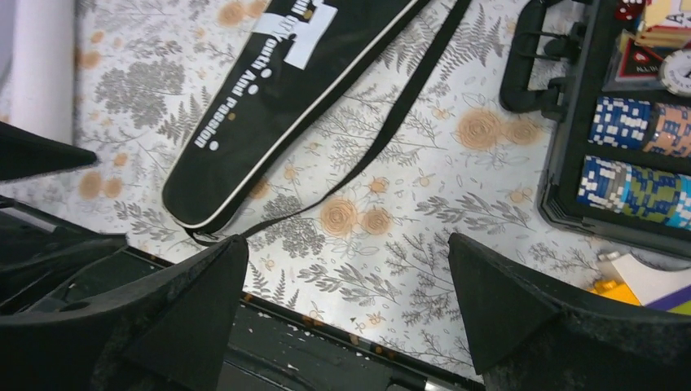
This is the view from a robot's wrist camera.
Projected onto the approach axis, the distance from the fingertips to the bag seen at (291,76) comes to 27.3 cm.
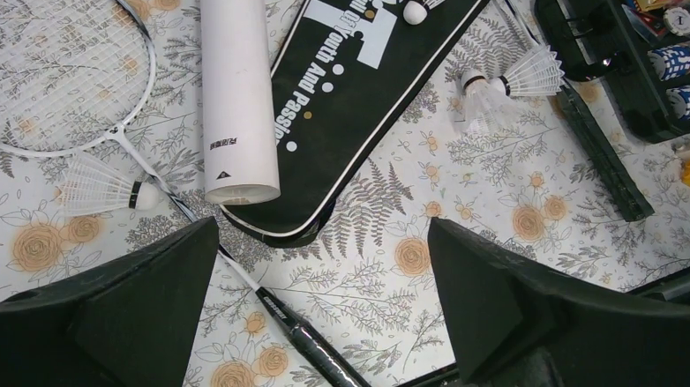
Projected onto the approach axis, the distance from the fingertips to the white cardboard tube seen at (241,166) comes to 12.6 cm.
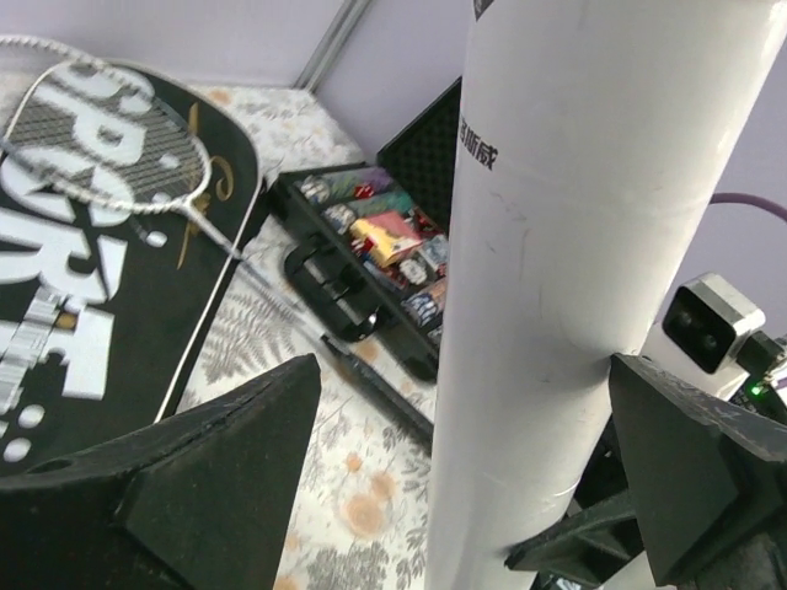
Projected onto the approach axis, the distance from the fingertips to the white tube seen at (612,85) comes to 1.4 cm.
